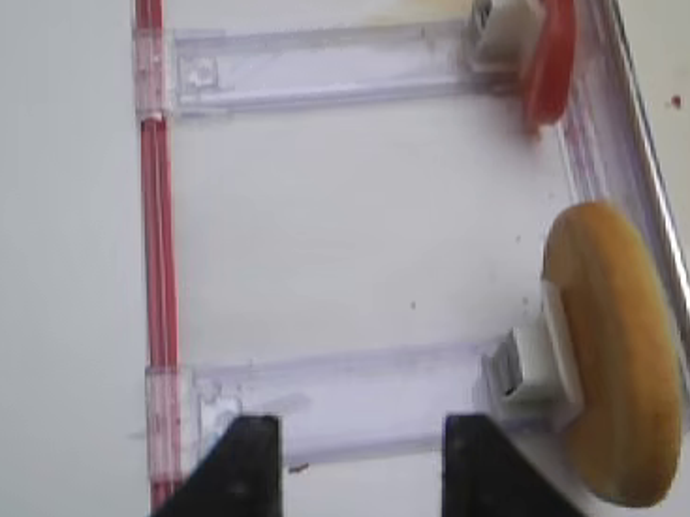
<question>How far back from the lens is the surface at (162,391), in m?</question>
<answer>0.324 m</answer>
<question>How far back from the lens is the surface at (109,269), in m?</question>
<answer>0.340 m</answer>
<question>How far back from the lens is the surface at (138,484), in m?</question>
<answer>0.312 m</answer>
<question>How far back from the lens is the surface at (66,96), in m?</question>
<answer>0.367 m</answer>
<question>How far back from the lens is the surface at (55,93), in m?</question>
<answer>0.367 m</answer>
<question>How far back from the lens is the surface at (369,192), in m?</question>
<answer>0.355 m</answer>
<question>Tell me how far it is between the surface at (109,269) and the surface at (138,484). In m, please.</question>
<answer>0.079 m</answer>
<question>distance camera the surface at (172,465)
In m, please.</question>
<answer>0.314 m</answer>
